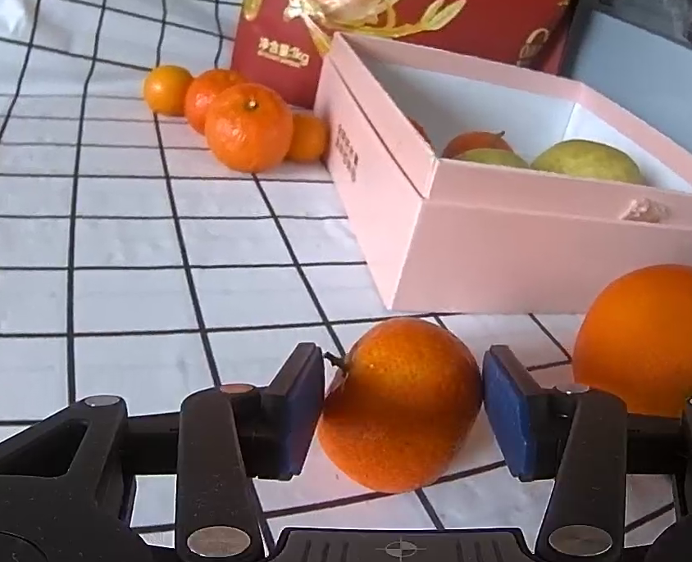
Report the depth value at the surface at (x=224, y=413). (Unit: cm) 9.7 cm.
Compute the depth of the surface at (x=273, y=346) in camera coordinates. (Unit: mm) I'd estimate 216 mm.
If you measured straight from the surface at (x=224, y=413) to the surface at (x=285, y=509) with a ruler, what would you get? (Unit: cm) roughly 7.2 cm
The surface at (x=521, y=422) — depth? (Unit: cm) 10.5 cm or so.
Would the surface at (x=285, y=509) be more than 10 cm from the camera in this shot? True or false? True.
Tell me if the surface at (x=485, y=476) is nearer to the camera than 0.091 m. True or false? False.
